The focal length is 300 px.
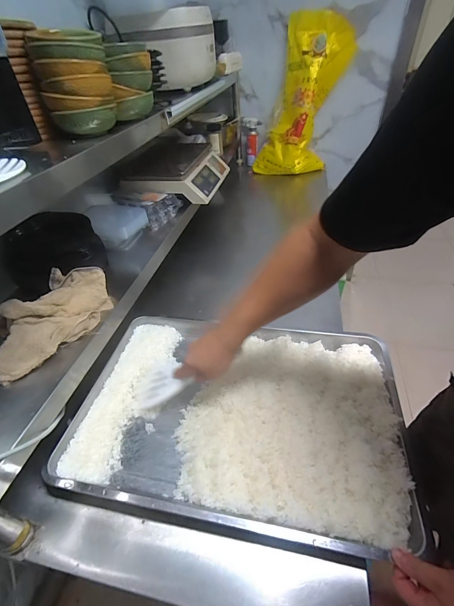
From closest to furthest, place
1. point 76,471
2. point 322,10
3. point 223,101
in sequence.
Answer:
point 76,471, point 322,10, point 223,101

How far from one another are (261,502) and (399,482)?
20.2 centimetres

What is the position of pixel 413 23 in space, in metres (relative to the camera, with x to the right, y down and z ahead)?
(0.812, -1.214, 1.287)

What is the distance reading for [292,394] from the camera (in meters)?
0.560

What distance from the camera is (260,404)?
541 millimetres

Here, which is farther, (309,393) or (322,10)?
(322,10)

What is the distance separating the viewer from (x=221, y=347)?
1.622 feet

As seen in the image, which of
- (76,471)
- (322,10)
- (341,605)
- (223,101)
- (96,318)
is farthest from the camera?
(223,101)

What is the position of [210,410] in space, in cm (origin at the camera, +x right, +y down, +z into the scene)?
(-3.1, 19.9, 56.2)

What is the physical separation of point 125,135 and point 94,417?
558 mm

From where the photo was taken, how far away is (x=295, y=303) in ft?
1.466

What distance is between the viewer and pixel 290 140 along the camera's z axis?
1.381m

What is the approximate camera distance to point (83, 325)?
0.567 meters

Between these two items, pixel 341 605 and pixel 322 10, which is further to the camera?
pixel 322 10

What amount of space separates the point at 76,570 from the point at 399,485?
0.481 meters

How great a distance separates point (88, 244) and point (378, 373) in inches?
26.01

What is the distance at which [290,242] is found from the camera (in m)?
0.413

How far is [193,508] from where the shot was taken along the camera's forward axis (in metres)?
0.440

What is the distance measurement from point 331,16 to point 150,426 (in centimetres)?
165.8

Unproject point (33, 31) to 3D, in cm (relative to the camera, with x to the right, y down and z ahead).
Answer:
(-34.0, -47.6, 52.0)

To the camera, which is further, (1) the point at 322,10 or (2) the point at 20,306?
(1) the point at 322,10

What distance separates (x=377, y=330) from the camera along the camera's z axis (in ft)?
5.345

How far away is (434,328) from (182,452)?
1.532m
